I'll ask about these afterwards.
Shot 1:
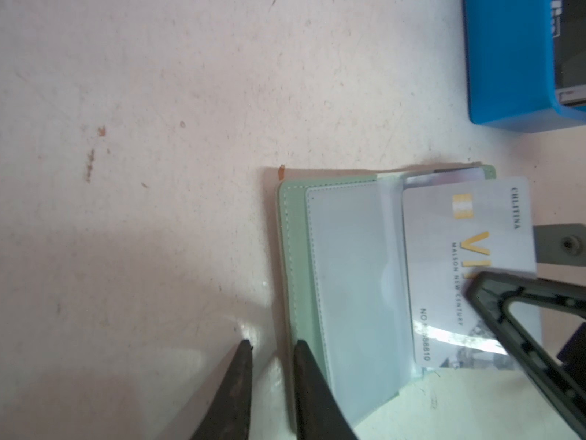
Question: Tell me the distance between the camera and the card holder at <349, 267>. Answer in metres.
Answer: 0.11 metres

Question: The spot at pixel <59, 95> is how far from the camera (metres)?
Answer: 0.07 metres

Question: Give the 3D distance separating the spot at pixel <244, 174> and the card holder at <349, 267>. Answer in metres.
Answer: 0.06 metres

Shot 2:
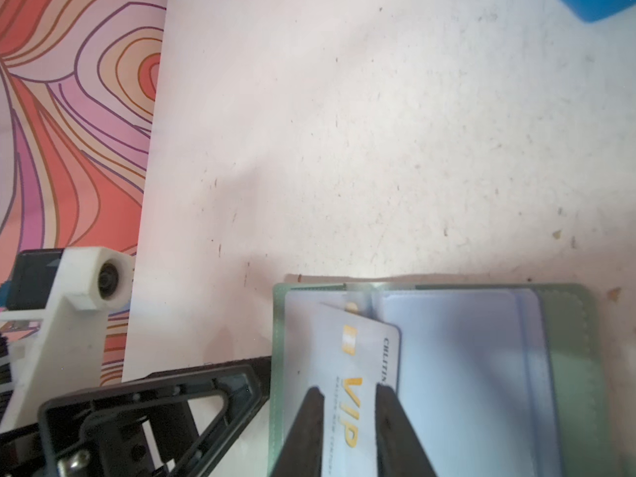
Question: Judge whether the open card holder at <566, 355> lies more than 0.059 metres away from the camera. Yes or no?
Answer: yes

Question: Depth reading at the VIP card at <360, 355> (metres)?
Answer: 0.14 metres

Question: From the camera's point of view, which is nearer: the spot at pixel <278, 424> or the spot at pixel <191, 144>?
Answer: the spot at pixel <278, 424>

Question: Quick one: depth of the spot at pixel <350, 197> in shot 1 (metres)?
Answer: 0.11 metres

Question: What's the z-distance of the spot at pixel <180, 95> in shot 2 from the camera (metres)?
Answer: 0.45 metres

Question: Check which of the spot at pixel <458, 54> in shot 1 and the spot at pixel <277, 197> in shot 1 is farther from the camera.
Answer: the spot at pixel <458, 54> in shot 1

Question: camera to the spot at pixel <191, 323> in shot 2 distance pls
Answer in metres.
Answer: 0.33 metres

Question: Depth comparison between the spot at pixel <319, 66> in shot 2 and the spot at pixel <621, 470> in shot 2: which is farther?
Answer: the spot at pixel <319, 66> in shot 2

